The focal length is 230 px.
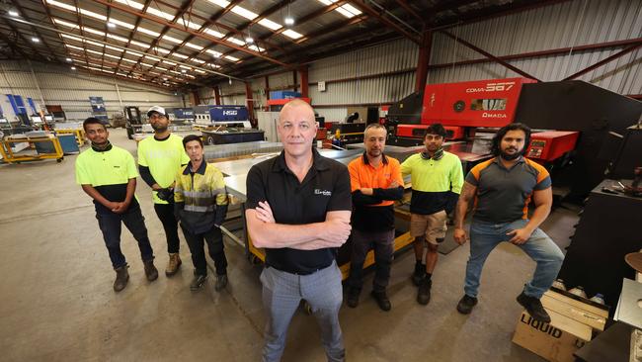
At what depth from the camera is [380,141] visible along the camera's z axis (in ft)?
6.82

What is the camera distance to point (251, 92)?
64.0ft

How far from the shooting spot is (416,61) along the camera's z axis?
29.5 ft

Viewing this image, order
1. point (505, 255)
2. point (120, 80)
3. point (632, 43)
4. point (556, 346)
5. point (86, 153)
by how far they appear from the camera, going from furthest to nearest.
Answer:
point (120, 80) > point (632, 43) > point (505, 255) > point (86, 153) > point (556, 346)

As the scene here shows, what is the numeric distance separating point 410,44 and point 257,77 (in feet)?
41.2

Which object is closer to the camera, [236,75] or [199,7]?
[199,7]

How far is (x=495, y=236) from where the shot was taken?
2.18 metres

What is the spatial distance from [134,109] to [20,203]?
536 inches

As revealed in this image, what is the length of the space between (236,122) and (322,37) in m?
5.38

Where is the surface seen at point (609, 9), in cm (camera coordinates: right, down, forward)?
(664, -394, 535)

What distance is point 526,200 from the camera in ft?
6.87

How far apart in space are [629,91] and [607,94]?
149 inches

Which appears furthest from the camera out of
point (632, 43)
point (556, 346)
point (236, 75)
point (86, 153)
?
point (236, 75)

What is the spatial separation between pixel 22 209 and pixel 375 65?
12.0m

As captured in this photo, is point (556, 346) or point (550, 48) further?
point (550, 48)

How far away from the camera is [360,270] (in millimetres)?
2441

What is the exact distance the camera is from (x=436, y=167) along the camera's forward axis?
244 centimetres

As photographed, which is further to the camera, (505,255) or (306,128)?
(505,255)

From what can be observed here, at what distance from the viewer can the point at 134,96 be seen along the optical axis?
91.8ft

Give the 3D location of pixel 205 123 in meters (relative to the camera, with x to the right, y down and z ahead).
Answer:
(-5.15, -2.59, 10.42)

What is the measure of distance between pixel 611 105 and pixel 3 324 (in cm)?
790

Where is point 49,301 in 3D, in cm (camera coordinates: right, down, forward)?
(-304, 135, 261)

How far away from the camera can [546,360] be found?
1.97 meters
